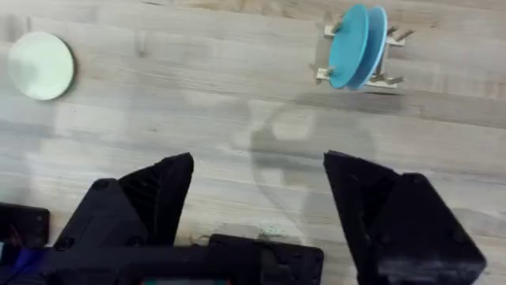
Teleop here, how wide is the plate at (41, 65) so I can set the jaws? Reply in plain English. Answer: The plate at (41, 65): about 12.3 centimeters.
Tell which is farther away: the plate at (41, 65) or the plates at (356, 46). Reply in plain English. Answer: I think the plate.
